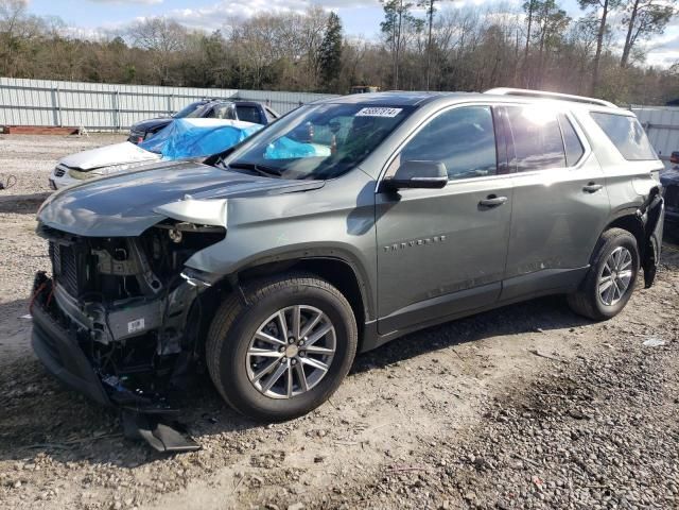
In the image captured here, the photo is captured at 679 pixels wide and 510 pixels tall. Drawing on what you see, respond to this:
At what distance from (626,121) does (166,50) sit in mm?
49748

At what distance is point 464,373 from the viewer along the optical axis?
399 cm

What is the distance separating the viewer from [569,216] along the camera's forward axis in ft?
14.5

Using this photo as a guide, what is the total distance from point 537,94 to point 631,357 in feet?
7.41

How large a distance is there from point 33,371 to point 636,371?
4294mm

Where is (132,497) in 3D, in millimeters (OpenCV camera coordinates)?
(-986, 1152, 2617)

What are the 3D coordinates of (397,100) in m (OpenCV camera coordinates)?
(0.42, -1.11, 3.97)

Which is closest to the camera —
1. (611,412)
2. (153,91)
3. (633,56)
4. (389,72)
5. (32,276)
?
(611,412)

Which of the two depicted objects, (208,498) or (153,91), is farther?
(153,91)

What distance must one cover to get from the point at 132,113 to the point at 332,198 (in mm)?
26954

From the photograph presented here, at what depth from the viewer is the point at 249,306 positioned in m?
2.97

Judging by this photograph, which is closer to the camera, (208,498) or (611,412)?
(208,498)

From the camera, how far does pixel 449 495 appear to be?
8.96 feet

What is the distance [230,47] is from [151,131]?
37577 millimetres

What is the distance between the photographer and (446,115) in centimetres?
380

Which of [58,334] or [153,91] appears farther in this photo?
[153,91]

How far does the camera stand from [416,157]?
360 cm

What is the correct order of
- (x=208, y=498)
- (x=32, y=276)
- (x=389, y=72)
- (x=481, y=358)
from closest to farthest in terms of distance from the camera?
1. (x=208, y=498)
2. (x=481, y=358)
3. (x=32, y=276)
4. (x=389, y=72)

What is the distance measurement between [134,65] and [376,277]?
1812 inches

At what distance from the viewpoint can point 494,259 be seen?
4.03 meters

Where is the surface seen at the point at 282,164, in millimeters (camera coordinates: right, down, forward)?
(-388, -619, 3760)

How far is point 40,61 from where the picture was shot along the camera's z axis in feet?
119

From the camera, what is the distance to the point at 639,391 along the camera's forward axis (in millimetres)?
3842
